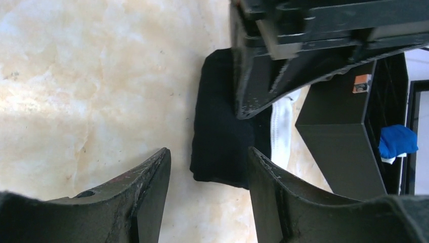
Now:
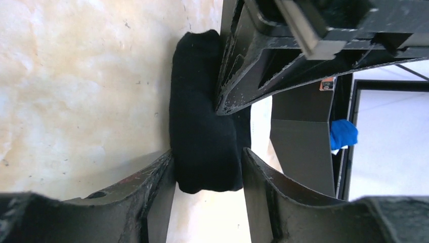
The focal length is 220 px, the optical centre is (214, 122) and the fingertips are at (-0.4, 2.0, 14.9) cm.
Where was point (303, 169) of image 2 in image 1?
[348, 178]
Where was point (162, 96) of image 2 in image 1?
[191, 104]
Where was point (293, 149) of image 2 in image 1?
[332, 155]
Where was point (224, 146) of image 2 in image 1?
[239, 146]
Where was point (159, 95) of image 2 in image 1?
[189, 104]
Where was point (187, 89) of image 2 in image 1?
[210, 97]
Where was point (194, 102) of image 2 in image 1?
[216, 106]
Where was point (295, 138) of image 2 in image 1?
[332, 143]
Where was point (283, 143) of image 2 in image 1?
[321, 149]
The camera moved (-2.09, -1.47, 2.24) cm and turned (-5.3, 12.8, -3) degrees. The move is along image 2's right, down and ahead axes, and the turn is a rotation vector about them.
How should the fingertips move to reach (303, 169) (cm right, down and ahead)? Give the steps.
In image 1: (348, 178)
Lens distortion: small
Corrected for the turn = (348, 178) rotated by (5.3, -12.8, 3) degrees = (284, 157)
Disparity in x = 284 - 303 = -19 px
Pixels from centre = 284 - 214 = 70 px
Depth = (focal length * move right - pixels from centre * move ahead) / disparity = (220 * (-2.09) - 70 * 2.24) / (-19) = (-459.8 - 156.8) / (-19) = -616.6 / (-19) = 32.5 cm
Right of the camera ≈ 13.3 cm
Down from the camera ≈ 7.0 cm
From the fingertips = (right, down, depth) - fingertips = (13.3, 7.0, 32.5) - (-0.4, 2.0, 14.9) = (13.7, 5.0, 17.6) cm
Between the fingers? no
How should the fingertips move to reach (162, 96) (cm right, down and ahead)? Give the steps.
In image 1: (191, 104)
Lens distortion: small
Corrected for the turn = (191, 104) rotated by (5.3, -12.8, 3) degrees = (140, 79)
Disparity in x = 140 - 162 = -22 px
Pixels from centre = 140 - 214 = -74 px
Depth = (focal length * move right - pixels from centre * move ahead) / disparity = (220 * (-2.09) - (-74) * 2.24) / (-22) = (-459.8 - (-165.76)) / (-22) = -294.04 / (-22) = 13.4 cm
Right of the camera = (x - centre x) * depth / focal length = (162 - 214) * 13.4 / 220 = -3.2 cm
Down from the camera = (y - centre y) * depth / focal length = (96 - 122) * 13.4 / 220 = -1.6 cm
From the fingertips = (right, down, depth) - fingertips = (-3.2, -1.6, 13.4) - (-0.4, 2.0, 14.9) = (-2.8, -3.6, -1.5) cm
Between the fingers? no
